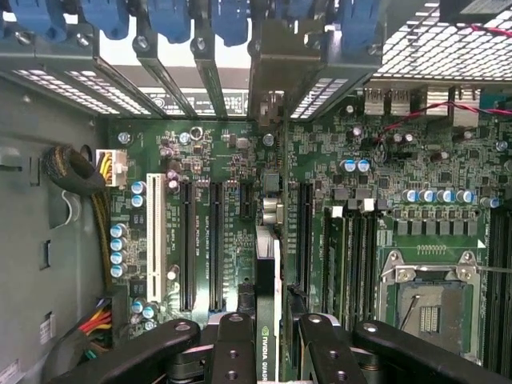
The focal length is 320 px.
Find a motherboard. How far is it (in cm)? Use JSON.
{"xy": [378, 223], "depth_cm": 22.6}
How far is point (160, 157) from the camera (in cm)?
21.8
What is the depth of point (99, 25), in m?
0.100
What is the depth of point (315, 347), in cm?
8.5
